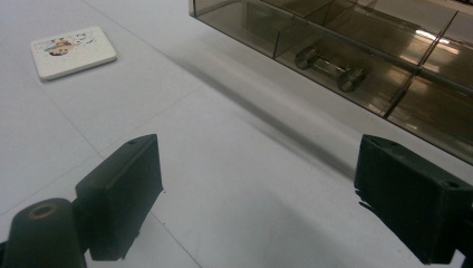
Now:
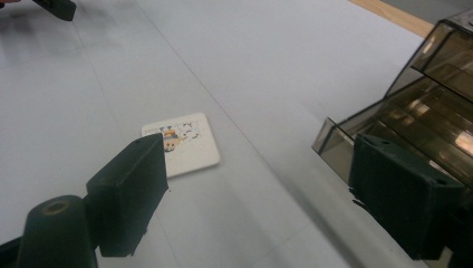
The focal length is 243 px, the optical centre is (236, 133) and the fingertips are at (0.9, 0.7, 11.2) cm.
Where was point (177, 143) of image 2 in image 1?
[70, 48]
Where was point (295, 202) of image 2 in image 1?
[190, 74]
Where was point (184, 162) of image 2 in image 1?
[79, 60]
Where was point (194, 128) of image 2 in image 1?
[88, 37]
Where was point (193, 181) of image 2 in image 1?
[91, 74]
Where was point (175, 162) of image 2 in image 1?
[69, 60]
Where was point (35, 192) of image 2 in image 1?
out of view
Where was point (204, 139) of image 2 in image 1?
[99, 42]
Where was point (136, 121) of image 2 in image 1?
[24, 39]
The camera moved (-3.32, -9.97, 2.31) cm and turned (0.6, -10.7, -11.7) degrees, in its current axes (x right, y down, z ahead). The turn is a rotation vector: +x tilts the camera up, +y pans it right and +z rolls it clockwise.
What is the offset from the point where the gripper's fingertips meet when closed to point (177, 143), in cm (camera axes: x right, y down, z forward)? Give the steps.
Match in image 1: (70, 48)
Lens distortion: small
Corrected for the turn = (70, 48) rotated by (-0.6, 10.7, 11.7) degrees = (147, 34)
Disparity in y = 34 − 143 = -109 px
Pixels from centre = 34 − 133 = -99 px
Depth = (focal length × move down − pixels from centre × move ahead) / disparity = (243 × (-9.97) − (-99) × 2.31) / (-109) = (-2422.71 − (-228.69)) / (-109) = -2194.02 / (-109) = 20.1 cm
Right of the camera = (x − centre x) × depth / focal length = (177 − 236) × 20.1 / 243 = -4.9 cm
Down from the camera = (y − centre y) × depth / focal length = (143 − 133) × 20.1 / 243 = 0.8 cm
Offset = (right, down, depth) − fingertips = (-4.9, 0.8, 20.1) − (0.9, 0.7, 11.2) = (-5.8, 0.1, 8.9) cm
Would the fingertips close on that exact spot? no
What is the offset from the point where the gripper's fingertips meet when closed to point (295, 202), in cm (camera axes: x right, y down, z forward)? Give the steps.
Match in image 1: (190, 74)
Lens distortion: small
Corrected for the turn = (190, 74) rotated by (-0.6, 10.7, 11.7) degrees = (248, 74)
Disparity in y = 74 − 202 = -128 px
Pixels from centre = 74 − 133 = -59 px
Depth = (focal length × move down − pixels from centre × move ahead) / disparity = (243 × (-9.97) − (-59) × 2.31) / (-128) = (-2422.71 − (-136.29)) / (-128) = -2286.42 / (-128) = 17.9 cm
Right of the camera = (x − centre x) × depth / focal length = (295 − 236) × 17.9 / 243 = 4.3 cm
Down from the camera = (y − centre y) × depth / focal length = (202 − 133) × 17.9 / 243 = 5.1 cm
Offset = (right, down, depth) − fingertips = (4.3, 5.1, 17.9) − (0.9, 0.7, 11.2) = (3.4, 4.4, 6.7) cm
Would the fingertips close on that exact spot? no
